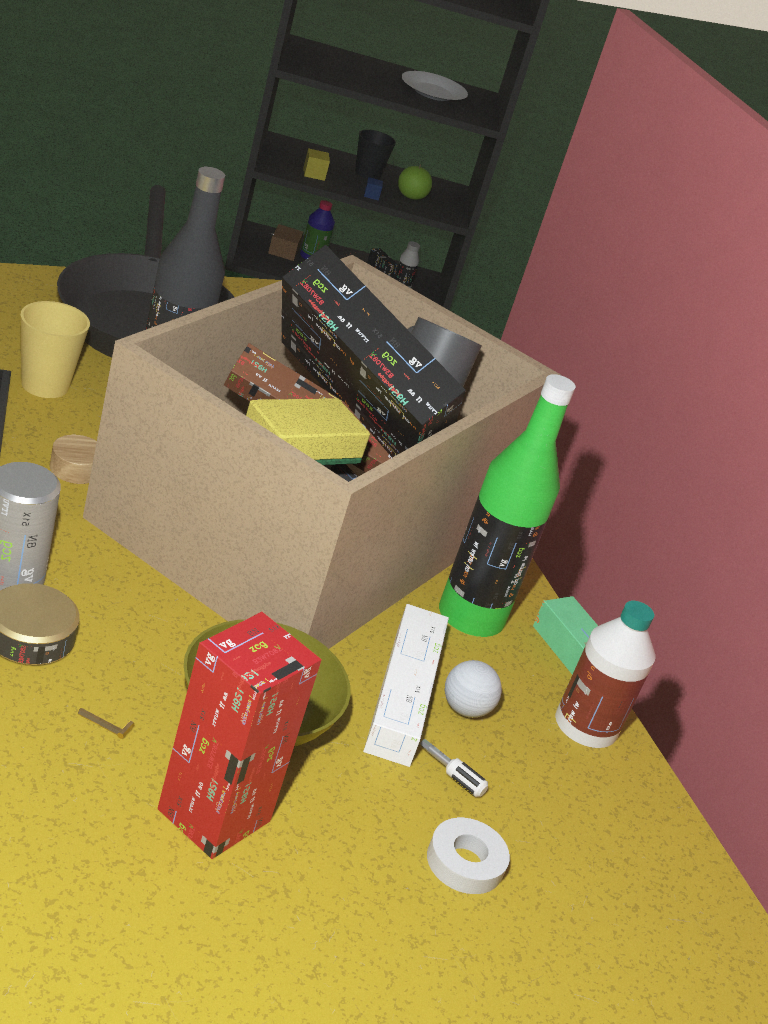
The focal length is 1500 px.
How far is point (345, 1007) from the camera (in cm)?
117.9
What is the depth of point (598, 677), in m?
1.465
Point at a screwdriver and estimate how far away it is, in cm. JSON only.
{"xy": [459, 771], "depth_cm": 140.5}
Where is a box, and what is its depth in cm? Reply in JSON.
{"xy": [237, 732], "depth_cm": 118.9}
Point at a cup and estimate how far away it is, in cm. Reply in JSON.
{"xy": [50, 346], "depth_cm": 170.7}
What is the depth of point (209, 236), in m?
1.685
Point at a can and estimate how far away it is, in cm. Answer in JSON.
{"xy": [36, 624], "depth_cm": 138.9}
